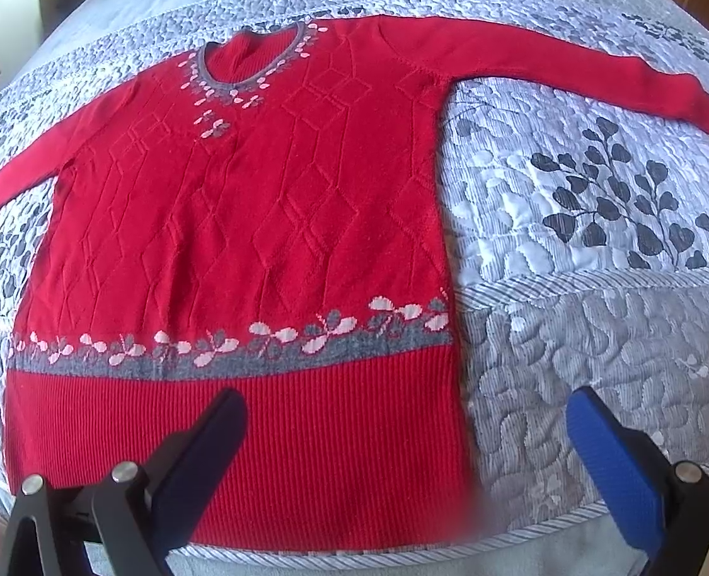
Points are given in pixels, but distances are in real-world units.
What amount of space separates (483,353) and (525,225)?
9.8 centimetres

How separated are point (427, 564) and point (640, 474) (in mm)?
174

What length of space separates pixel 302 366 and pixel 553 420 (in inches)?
6.11

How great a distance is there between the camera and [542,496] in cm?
18.5

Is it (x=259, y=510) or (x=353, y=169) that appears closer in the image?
(x=259, y=510)

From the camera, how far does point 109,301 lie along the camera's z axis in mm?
269

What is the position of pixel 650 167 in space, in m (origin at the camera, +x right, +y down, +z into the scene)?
(0.263, -0.111, 0.262)

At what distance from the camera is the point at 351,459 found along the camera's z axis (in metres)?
0.20

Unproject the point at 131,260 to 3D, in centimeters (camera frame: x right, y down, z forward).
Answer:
(-18.8, -2.2, 28.6)

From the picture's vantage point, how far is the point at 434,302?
228mm

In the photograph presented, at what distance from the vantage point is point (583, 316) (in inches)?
8.65

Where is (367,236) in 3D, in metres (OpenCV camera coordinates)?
(0.008, -0.035, 0.261)

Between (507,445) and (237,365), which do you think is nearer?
(507,445)

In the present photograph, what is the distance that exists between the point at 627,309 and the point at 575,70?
27.6 centimetres

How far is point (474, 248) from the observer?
249mm

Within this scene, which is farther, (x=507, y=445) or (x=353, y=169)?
(x=353, y=169)

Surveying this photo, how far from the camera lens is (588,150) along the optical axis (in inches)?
10.86

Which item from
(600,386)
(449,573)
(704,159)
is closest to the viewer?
(449,573)

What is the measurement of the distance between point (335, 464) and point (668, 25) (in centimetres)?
79.8

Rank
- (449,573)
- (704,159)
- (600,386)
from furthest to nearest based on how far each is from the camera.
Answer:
(704,159), (600,386), (449,573)

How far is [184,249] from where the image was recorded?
0.28 metres

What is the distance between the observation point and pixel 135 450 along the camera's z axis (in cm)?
21.7

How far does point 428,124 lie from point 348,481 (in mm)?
280
